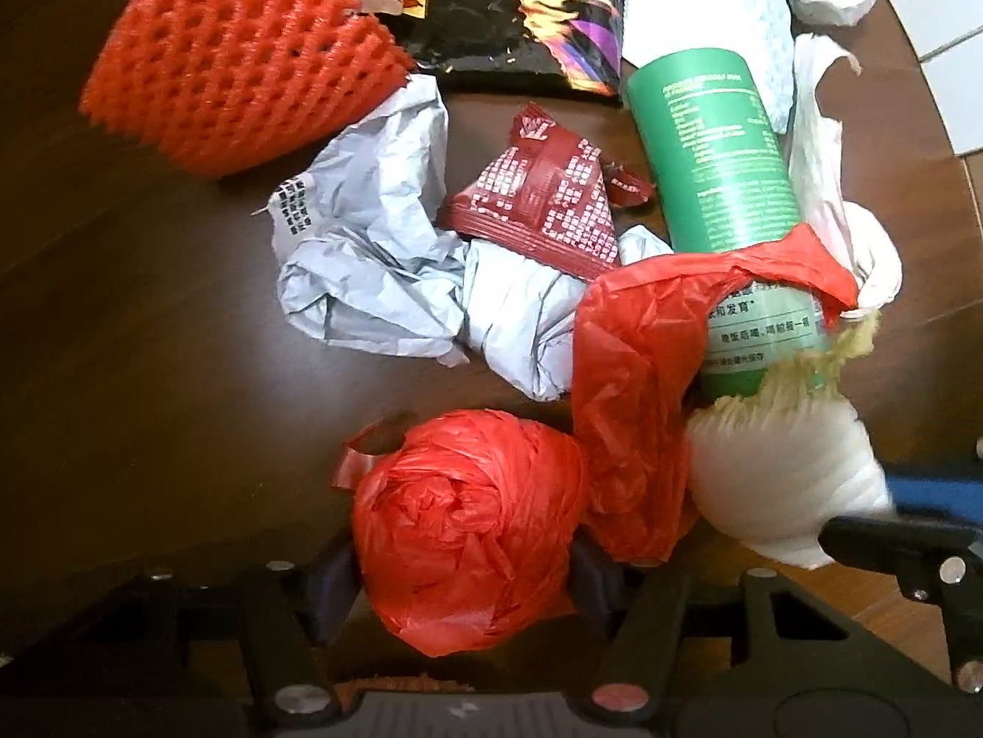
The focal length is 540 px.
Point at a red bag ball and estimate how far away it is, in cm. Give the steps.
Pixel: (465, 522)
Edges: (429, 655), (494, 411)
Size in pixels = sqrt((494 - 429)^2 + (655 - 411)^2) = 253 px
True size: about 6.3 cm
Depth = focal length * true size / size in pixels = 540 * 6.3 / 253 = 13.4 cm
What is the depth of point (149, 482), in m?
0.191
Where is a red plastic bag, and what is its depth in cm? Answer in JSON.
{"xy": [639, 339], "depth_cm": 13.8}
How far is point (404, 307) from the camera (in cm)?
13.6
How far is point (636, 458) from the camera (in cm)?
14.3
